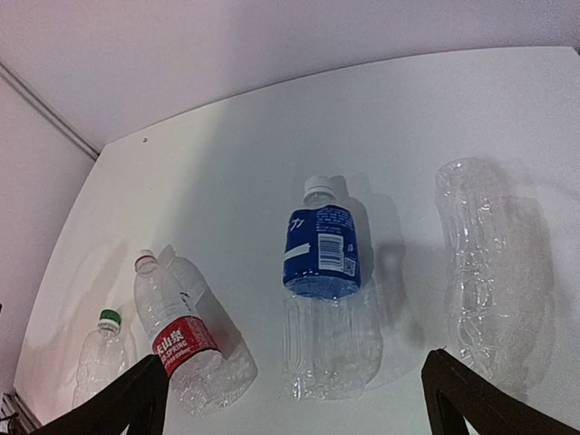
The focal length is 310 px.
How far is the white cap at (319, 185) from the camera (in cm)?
32.1
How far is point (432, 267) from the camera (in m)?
0.26
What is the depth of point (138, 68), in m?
0.52
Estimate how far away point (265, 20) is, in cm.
41.9
